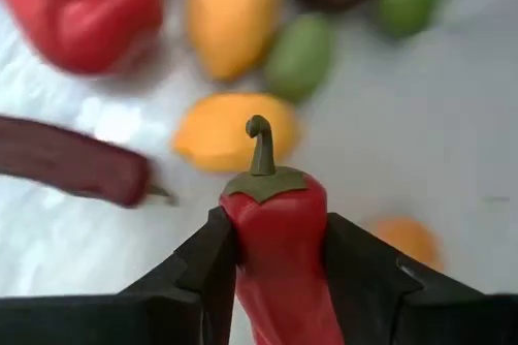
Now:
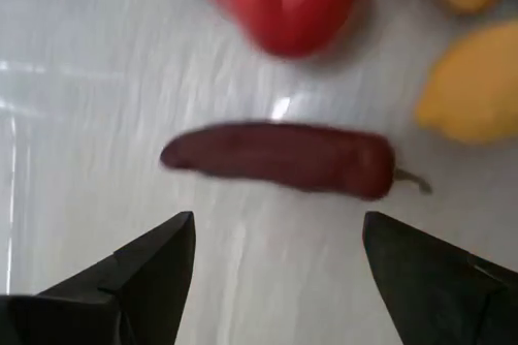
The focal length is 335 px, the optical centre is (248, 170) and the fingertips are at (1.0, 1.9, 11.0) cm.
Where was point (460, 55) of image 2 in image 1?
[205, 107]
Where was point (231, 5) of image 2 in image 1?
[17, 15]
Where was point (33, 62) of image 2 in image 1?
out of view
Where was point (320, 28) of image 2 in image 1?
[95, 56]
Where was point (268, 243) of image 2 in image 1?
[28, 242]
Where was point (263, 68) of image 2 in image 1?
[56, 75]
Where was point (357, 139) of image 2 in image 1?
[121, 154]
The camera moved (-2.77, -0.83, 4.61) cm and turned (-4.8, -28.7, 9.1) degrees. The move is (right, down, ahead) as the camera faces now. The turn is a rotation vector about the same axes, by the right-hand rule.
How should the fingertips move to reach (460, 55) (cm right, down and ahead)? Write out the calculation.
In image 1: (205, 107)
Lens distortion: small
With the camera's turn undone = (205, 107) rotated by (4.8, 28.7, -9.1) degrees = (366, 66)
Disparity in x = 366 - 460 = -94 px
Pixels from centre = 366 - 248 = 118 px
Depth = (focal length × move right - pixels from centre × move ahead) / disparity = (335 × (-2.77) - 118 × 4.61) / (-94) = (-927.95 - 543.98) / (-94) = -1471.93 / (-94) = 15.7 cm
Right of the camera = (x - centre x) × depth / focal length = (460 - 248) × 15.7 / 335 = 9.9 cm
Down from the camera = (y - centre y) × depth / focal length = (55 - 170) × 15.7 / 335 = -5.4 cm
From the fingertips = (right, down, depth) - fingertips = (9.9, -5.4, 15.7) - (1.0, 1.9, 11.0) = (8.9, -7.3, 4.7) cm
If I closed now, would that point be between the fingertips? no
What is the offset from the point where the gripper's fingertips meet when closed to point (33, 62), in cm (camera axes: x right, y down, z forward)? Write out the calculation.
In image 1: out of view, so can't triangulate
Depth ≈ 26.4 cm
Right of the camera ≈ -17.2 cm
Down from the camera ≈ -8.6 cm
From the fingertips = (right, down, depth) - fingertips = (-17.2, -8.6, 26.4) - (1.0, 1.9, 11.0) = (-18.2, -10.5, 15.4) cm
If I closed now, would that point be between the fingertips? no
